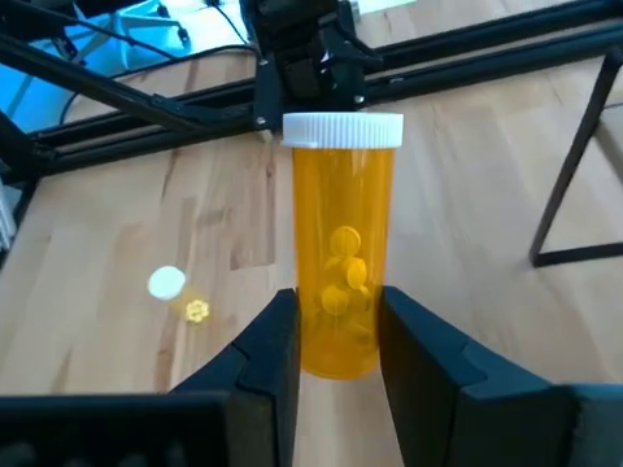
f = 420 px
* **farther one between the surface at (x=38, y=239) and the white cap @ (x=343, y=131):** the surface at (x=38, y=239)
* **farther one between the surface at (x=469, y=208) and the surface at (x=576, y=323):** the surface at (x=469, y=208)
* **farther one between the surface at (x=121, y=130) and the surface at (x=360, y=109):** the surface at (x=121, y=130)
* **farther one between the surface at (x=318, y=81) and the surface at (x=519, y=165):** the surface at (x=318, y=81)
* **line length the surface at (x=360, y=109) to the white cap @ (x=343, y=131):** 15 inches
